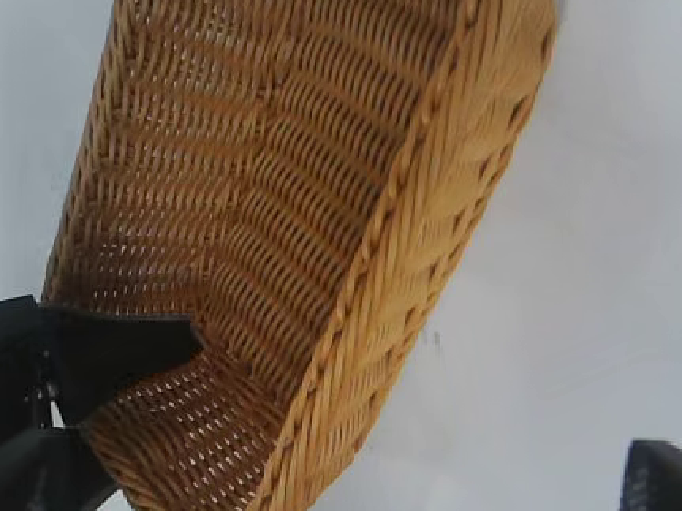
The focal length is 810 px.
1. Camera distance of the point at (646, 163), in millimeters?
261
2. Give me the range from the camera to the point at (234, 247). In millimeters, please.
404
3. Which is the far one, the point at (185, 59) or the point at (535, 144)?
point at (185, 59)
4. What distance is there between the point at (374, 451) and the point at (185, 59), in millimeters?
192
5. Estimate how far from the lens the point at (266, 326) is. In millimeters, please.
388
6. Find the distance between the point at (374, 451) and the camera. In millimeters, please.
342
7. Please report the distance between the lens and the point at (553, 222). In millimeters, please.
283
